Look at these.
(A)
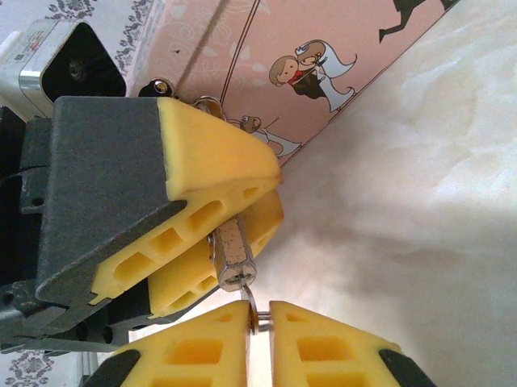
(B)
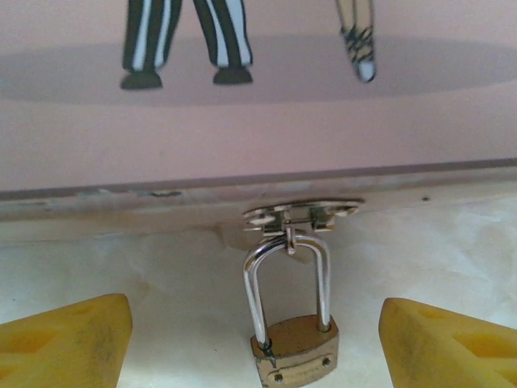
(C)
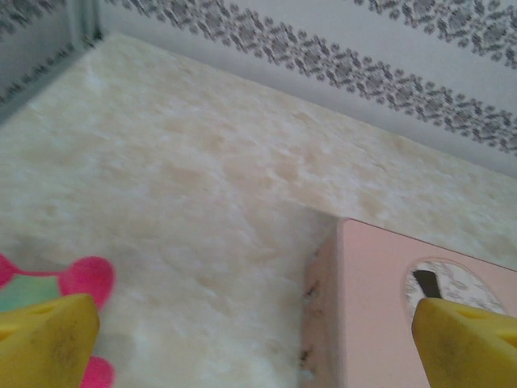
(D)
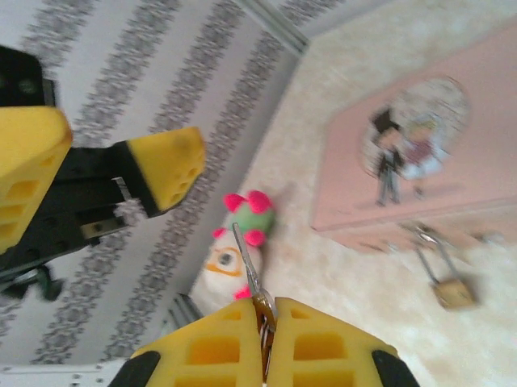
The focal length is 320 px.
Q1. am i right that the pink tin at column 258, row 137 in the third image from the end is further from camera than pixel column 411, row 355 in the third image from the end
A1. no

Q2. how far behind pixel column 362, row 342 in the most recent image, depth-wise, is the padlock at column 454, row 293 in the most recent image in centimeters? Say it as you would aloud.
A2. twenty-two centimetres

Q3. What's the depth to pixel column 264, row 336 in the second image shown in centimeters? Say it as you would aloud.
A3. ten centimetres

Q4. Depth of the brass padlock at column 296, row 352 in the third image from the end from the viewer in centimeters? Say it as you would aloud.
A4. ten centimetres

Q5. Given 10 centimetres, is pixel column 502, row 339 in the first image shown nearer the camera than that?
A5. yes

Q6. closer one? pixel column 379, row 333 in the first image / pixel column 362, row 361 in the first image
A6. pixel column 362, row 361 in the first image

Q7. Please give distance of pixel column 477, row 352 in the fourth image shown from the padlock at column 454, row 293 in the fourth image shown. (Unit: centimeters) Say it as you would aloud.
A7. five centimetres

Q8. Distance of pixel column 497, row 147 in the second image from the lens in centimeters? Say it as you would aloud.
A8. six centimetres

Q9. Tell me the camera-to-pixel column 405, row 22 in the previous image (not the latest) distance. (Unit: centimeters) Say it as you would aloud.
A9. forty-nine centimetres

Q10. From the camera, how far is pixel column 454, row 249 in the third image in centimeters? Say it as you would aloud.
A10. forty-six centimetres

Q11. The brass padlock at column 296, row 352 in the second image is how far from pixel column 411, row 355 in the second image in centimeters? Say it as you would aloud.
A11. four centimetres

